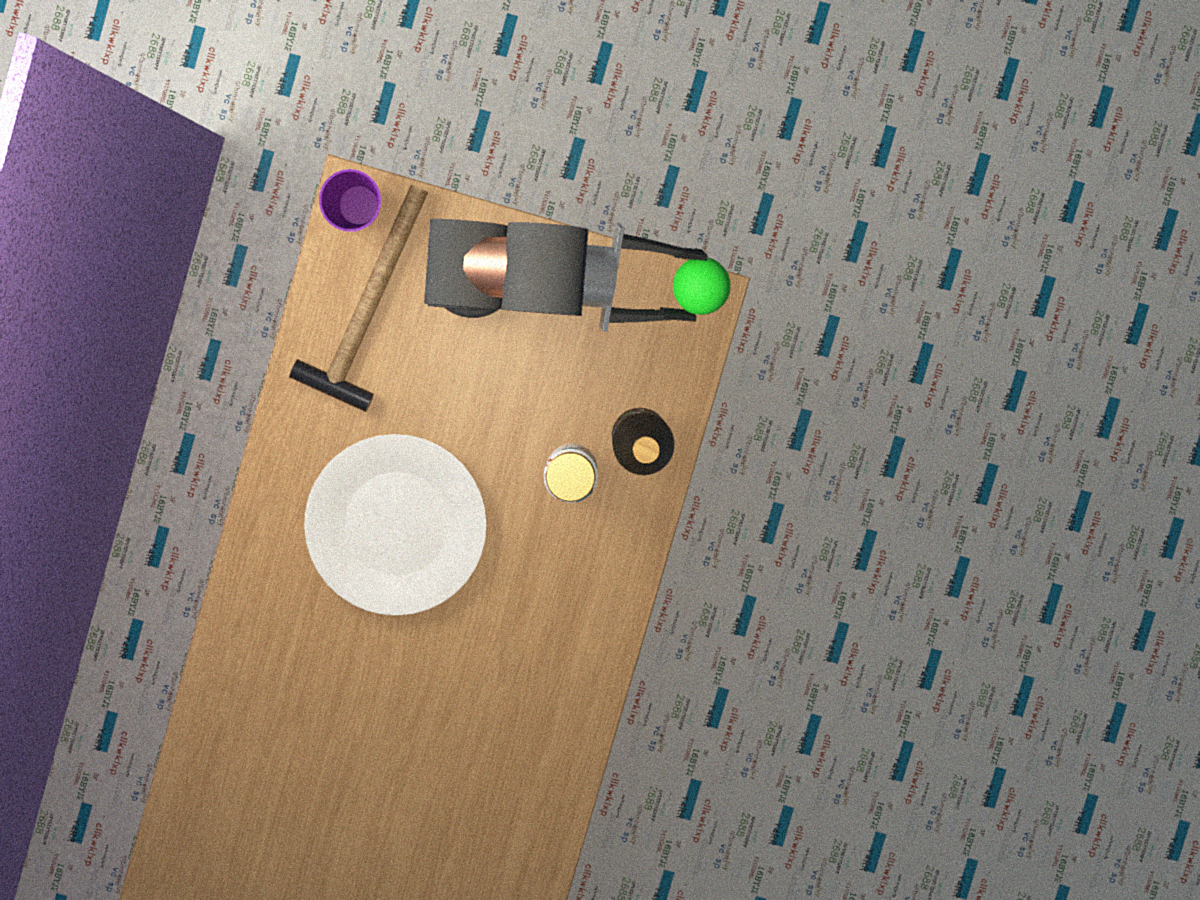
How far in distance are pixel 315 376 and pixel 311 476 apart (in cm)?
13.6

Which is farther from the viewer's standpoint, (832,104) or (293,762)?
(832,104)

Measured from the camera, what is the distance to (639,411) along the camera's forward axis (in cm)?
234.9

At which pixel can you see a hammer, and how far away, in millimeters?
[363,314], 2436 millimeters

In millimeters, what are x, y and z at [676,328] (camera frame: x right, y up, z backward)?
(101, 160, -2464)

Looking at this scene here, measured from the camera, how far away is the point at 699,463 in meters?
3.090

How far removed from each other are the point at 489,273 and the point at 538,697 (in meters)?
0.709

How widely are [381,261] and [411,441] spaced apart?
23.8 cm

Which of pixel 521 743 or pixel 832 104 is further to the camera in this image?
pixel 832 104

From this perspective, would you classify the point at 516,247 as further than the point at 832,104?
No

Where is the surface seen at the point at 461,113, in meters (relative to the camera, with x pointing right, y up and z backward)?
(-0.226, 0.550, -3.054)

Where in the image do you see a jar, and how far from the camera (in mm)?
(571, 473), 2331 mm

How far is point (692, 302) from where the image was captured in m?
2.125

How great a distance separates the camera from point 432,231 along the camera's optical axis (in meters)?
2.056

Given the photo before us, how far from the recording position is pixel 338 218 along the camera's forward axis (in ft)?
7.918

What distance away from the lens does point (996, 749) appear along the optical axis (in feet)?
10.240

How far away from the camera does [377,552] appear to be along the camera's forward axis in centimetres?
247.7

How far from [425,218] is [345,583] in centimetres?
49.2

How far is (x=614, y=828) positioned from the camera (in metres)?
3.128
